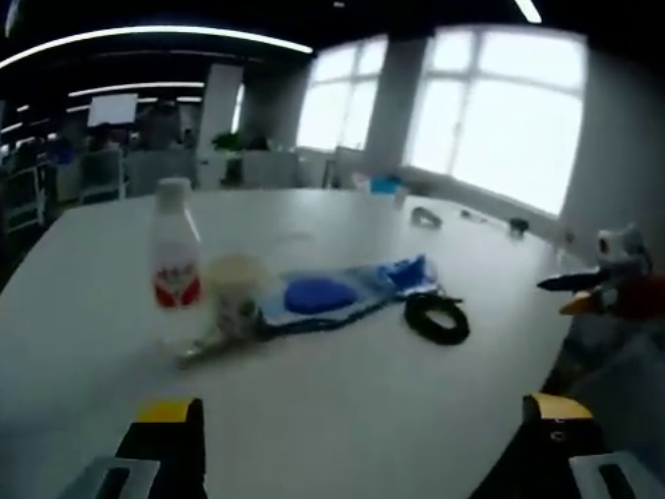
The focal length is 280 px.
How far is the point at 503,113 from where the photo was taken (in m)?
1.973

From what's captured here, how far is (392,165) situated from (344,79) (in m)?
1.665

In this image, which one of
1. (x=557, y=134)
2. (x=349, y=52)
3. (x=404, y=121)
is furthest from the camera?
(x=349, y=52)

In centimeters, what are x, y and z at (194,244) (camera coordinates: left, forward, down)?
(12.9, 24.3, -0.8)

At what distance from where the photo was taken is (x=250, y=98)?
17.329 feet

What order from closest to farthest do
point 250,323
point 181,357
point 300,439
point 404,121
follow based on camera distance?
1. point 300,439
2. point 181,357
3. point 250,323
4. point 404,121

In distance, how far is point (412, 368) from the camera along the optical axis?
296 mm

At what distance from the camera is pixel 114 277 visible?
37.1cm

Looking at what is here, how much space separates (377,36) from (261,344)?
13.298ft

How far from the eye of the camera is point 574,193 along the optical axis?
1548 mm

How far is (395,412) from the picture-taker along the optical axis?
233 mm

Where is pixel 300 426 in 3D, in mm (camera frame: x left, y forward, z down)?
(30, 208, 149)

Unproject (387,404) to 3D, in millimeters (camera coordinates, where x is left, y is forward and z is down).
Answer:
(-52, 242, 150)

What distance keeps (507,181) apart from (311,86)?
3571mm

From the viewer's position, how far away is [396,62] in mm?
2812

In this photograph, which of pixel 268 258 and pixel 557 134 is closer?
pixel 268 258

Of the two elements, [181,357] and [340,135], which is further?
[340,135]

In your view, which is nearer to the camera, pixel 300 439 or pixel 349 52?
pixel 300 439

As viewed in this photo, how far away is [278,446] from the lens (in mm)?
185

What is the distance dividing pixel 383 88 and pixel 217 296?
11.419 ft

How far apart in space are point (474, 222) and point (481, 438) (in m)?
1.325

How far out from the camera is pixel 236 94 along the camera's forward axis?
15.827 ft

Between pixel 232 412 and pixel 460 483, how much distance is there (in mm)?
208
